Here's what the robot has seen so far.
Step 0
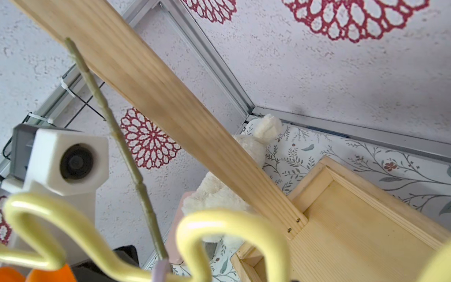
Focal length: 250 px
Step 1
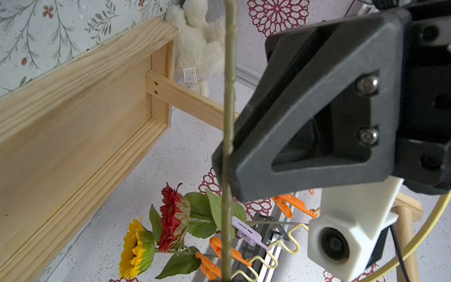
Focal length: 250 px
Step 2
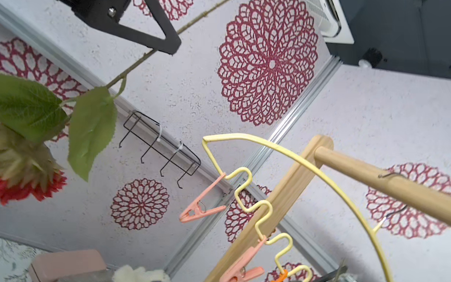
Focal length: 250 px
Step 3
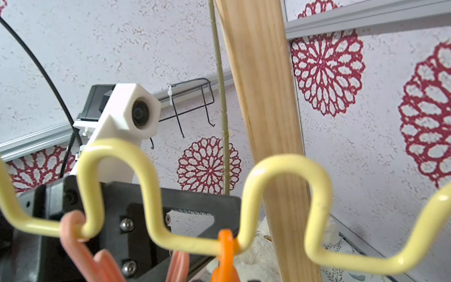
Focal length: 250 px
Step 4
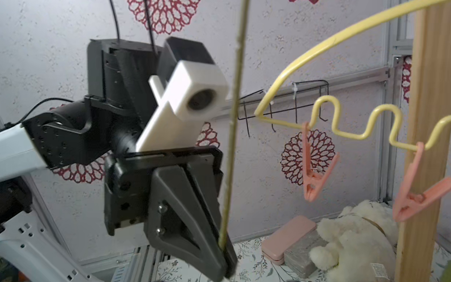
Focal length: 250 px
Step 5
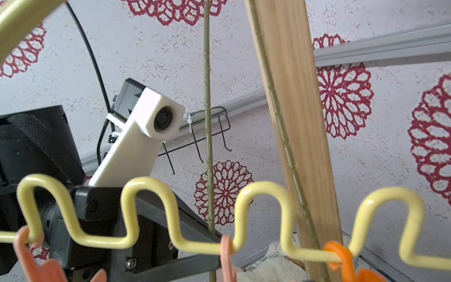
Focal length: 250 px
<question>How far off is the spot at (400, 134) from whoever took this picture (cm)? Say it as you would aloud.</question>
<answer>Forty-two centimetres</answer>
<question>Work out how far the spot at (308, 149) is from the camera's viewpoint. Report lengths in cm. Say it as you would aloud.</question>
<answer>Twenty-five centimetres</answer>
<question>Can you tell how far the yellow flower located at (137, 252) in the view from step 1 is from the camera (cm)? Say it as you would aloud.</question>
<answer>Forty-one centimetres</answer>
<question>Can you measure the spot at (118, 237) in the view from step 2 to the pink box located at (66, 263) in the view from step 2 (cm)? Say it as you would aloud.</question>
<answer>Twenty centimetres</answer>
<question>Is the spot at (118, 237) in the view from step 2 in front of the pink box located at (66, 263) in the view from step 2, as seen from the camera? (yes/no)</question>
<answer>No</answer>
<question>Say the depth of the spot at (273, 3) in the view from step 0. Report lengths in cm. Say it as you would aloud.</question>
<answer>Forty-one centimetres</answer>
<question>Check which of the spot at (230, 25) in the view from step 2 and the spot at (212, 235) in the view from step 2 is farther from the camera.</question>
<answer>The spot at (212, 235) in the view from step 2</answer>
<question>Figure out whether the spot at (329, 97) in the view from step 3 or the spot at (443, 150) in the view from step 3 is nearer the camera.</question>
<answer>The spot at (443, 150) in the view from step 3</answer>
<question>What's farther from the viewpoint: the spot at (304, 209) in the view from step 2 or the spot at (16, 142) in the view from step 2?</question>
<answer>The spot at (304, 209) in the view from step 2</answer>
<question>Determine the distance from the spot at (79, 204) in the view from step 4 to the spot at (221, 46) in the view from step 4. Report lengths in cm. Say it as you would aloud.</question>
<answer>Fifty-eight centimetres</answer>
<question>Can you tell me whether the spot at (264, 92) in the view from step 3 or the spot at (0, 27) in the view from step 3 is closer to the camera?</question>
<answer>The spot at (264, 92) in the view from step 3</answer>
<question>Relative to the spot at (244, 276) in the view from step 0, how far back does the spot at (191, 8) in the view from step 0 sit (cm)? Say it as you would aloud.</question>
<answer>Nineteen centimetres</answer>
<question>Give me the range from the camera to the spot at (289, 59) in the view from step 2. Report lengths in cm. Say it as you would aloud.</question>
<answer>Eighty-two centimetres</answer>
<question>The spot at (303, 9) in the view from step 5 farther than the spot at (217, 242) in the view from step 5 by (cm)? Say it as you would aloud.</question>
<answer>Seven centimetres</answer>
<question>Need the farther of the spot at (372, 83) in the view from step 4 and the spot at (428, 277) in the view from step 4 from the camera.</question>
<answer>The spot at (372, 83) in the view from step 4</answer>
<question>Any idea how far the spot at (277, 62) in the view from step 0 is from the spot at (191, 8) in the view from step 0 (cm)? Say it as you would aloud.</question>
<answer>Twenty-three centimetres</answer>
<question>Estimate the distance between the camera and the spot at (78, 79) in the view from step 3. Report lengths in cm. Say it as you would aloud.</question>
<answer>Forty-nine centimetres</answer>
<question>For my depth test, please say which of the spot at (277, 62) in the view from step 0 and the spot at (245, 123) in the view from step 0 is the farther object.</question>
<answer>The spot at (245, 123) in the view from step 0</answer>
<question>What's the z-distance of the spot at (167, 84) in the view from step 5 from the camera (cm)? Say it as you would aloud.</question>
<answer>Fifty-five centimetres</answer>
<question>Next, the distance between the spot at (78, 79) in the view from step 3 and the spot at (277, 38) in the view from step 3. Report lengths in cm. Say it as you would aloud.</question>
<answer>Forty-four centimetres</answer>
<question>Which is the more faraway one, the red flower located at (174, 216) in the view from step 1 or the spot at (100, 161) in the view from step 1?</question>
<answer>The spot at (100, 161) in the view from step 1</answer>
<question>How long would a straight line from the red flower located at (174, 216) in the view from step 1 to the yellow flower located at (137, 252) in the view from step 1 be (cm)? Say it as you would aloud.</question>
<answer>Twelve centimetres</answer>
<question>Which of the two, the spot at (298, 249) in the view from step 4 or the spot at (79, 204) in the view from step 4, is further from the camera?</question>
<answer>The spot at (79, 204) in the view from step 4</answer>
